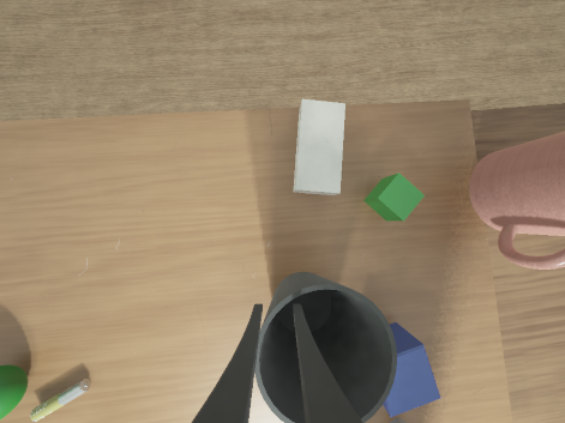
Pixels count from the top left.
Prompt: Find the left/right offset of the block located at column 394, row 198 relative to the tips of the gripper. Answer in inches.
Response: 4.0 inches to the right to line up with the block located at column 394, row 198.

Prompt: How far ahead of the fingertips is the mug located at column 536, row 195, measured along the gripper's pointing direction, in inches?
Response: 1.7 inches along the approach axis.

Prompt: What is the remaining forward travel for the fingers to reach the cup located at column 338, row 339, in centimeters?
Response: 4.8 centimeters.

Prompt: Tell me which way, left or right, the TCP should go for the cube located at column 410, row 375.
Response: That's right.

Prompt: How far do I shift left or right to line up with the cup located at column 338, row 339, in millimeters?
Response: Approximately 49 millimeters to the right.

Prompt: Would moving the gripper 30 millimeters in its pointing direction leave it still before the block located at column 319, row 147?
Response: Yes

